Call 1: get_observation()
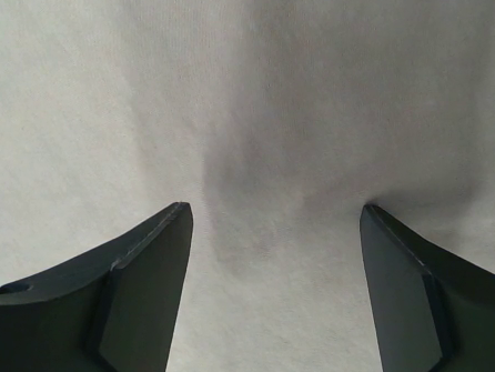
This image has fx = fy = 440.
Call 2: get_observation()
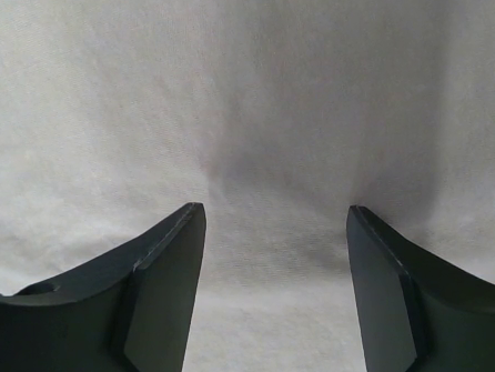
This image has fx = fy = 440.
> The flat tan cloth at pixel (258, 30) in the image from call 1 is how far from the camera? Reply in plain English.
The flat tan cloth at pixel (258, 30) in the image from call 1 sits 0.140 metres from the camera.
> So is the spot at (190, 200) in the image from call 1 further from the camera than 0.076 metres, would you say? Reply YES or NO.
YES
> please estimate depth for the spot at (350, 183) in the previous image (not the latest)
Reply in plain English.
Measured from the camera, the spot at (350, 183) in the previous image (not the latest) is 0.147 metres away.
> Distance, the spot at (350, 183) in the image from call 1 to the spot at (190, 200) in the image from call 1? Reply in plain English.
Between the spot at (350, 183) in the image from call 1 and the spot at (190, 200) in the image from call 1, the distance is 0.067 metres.
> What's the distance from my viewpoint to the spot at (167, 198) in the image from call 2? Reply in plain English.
The spot at (167, 198) in the image from call 2 sits 0.177 metres from the camera.
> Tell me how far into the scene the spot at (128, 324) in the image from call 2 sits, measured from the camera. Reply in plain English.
The estimated depth of the spot at (128, 324) in the image from call 2 from the camera is 0.080 metres.
